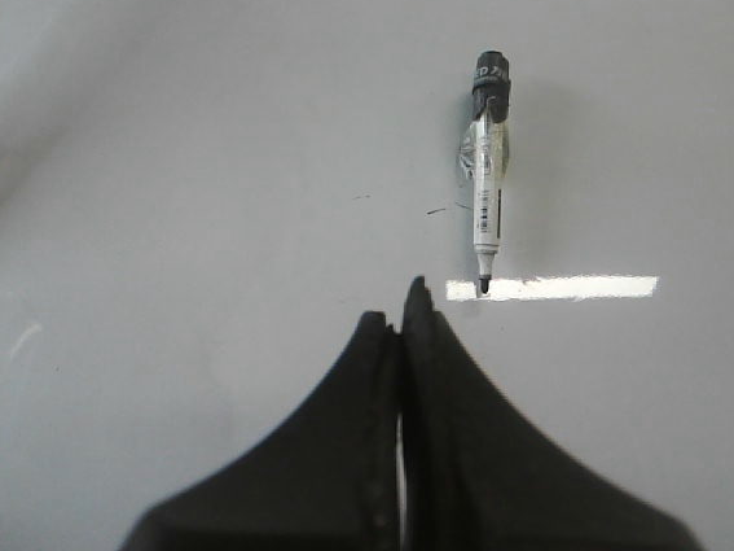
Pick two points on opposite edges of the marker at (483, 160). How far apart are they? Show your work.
Physical span ≈ 13.4 cm
Edges: (481, 288), (486, 52)
Apparent span = sqrt((486 - 481)^2 + (288 - 52)^2) = 236 px
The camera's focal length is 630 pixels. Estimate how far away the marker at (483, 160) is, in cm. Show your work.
Depth = focal length * physical span / apparent span = 630 * 13.4 / 236 = 35.8 cm
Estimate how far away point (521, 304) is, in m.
0.366
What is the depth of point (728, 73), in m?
0.394
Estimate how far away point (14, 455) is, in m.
0.350
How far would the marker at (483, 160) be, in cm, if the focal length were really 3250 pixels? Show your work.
Depth = focal length * physical span / apparent span = 3250 * 13.4 / 236 = 184.5 cm
